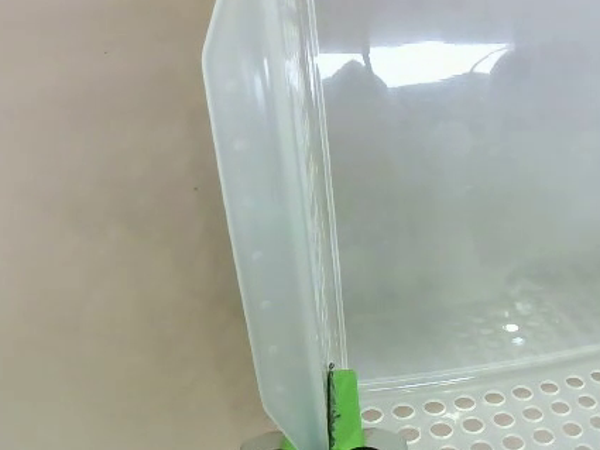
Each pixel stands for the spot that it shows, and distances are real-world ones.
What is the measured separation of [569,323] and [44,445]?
23.9 centimetres

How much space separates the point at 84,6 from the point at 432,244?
141 millimetres

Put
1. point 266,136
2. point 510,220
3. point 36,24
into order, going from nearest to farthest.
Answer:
1. point 266,136
2. point 36,24
3. point 510,220

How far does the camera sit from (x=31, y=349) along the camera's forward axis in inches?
7.31

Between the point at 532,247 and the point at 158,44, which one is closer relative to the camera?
the point at 158,44

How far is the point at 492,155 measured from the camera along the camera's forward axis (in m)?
0.162

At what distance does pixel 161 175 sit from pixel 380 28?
0.273 ft

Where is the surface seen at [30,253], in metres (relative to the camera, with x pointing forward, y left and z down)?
(0.171, 0.100, 0.009)

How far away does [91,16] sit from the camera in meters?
0.144

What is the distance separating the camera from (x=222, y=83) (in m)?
0.086

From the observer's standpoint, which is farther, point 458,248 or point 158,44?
point 458,248

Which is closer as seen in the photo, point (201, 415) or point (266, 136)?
point (266, 136)

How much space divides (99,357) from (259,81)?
0.144 meters

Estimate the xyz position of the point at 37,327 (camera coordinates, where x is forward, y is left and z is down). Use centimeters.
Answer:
(18.2, 10.5, 4.0)

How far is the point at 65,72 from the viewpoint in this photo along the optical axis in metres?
0.150

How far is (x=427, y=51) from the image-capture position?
0.149m

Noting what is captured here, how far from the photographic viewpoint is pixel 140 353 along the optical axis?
185 millimetres

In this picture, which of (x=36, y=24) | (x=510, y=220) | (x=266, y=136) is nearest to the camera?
(x=266, y=136)

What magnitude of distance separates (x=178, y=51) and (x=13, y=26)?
6.0 centimetres

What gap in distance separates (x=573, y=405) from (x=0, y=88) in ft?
0.784

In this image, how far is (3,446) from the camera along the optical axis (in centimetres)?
20.5

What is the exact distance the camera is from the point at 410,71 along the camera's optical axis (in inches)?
5.96

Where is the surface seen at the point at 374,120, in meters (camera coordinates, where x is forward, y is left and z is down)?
(0.157, -0.023, -0.033)
